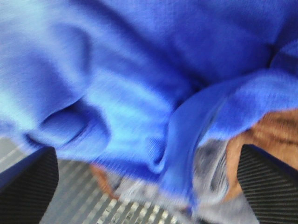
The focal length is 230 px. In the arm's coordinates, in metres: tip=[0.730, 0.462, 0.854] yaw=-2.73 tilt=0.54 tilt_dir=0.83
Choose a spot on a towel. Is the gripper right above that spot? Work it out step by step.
Towel: at (140, 79)
Going straight down, the gripper lands at: (164, 138)
Error right in the picture ≈ -0.030 m
Error up in the picture ≈ 0.022 m
Picture right, in the arm's axes = (cos(yaw), sin(yaw)) = (cos(-2.73), sin(-2.73)) = (-0.916, -0.400)
Picture up, in the arm's axes = (-sin(yaw), cos(yaw)) = (0.400, -0.916)
Move = error right * picture right + error up * picture up = -0.030 * (-0.916, -0.400) + 0.022 * (0.400, -0.916) = (0.036, -0.008) m
New position = tip + move = (0.730, 0.462) + (0.036, -0.008) = (0.766, 0.454) m
Length of the move = sqrt(0.036^2 + (-0.008)^2) = 0.037 m
Lined up (within 0.02 m)? 0.037 >= 0.02, so no
